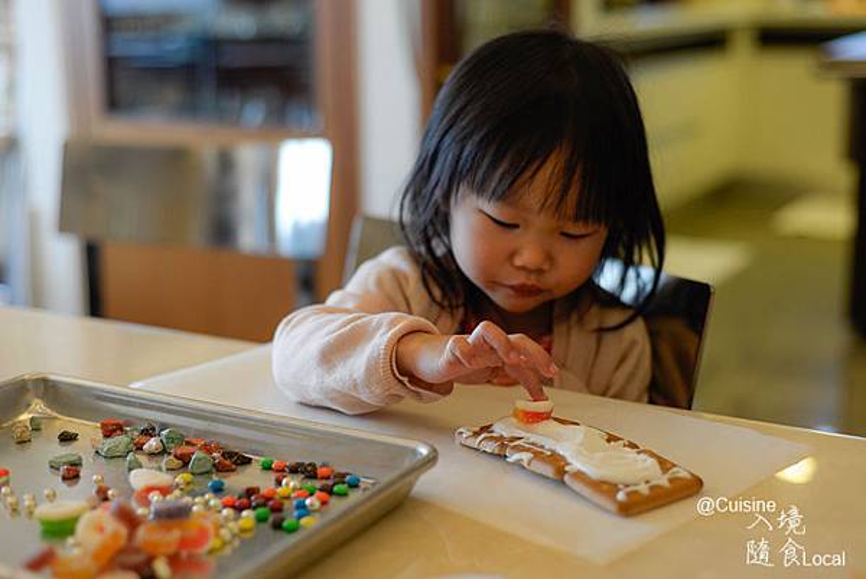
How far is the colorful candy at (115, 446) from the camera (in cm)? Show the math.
Edges: (96, 451), (133, 443)
Actual size ≈ 2.6 cm
Size in the image = √((133 − 96)² + (451 − 443)²) = 38 px
Focal length ≈ 1150 px
Distance from the camera = focal length × actual size / size in the image = 1150 × 2.6 / 38 = 78.7 cm
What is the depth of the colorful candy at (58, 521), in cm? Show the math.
Edges: (35, 509), (88, 509)
Actual size ≈ 3.0 cm
Size in the image = 88 − 35 = 53 px
Distance from the camera = focal length × actual size / size in the image = 1150 × 3.0 / 53 = 65.1 cm
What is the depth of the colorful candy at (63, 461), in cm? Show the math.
Edges: (48, 463), (82, 458)
Actual size ≈ 2.4 cm
Size in the image = √((82 − 48)² + (463 − 458)²) = 34 px
Distance from the camera = focal length × actual size / size in the image = 1150 × 2.4 / 34 = 81.2 cm
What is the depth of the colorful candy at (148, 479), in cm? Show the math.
Edges: (128, 481), (172, 476)
Actual size ≈ 2.8 cm
Size in the image = √((172 − 128)² + (481 − 476)²) = 44 px
Distance from the camera = focal length × actual size / size in the image = 1150 × 2.8 / 44 = 73.2 cm
